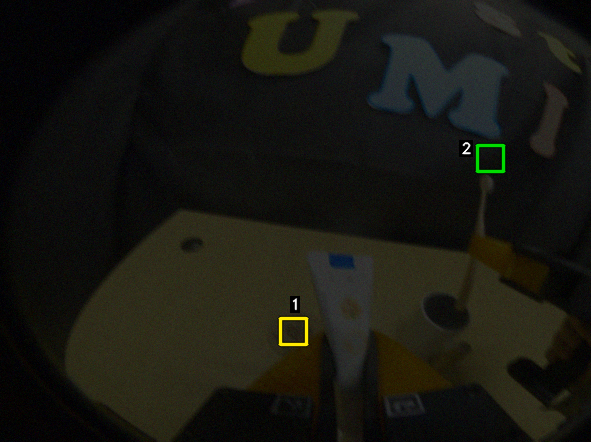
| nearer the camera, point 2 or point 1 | point 1 |
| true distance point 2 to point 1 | 26.2 inches |
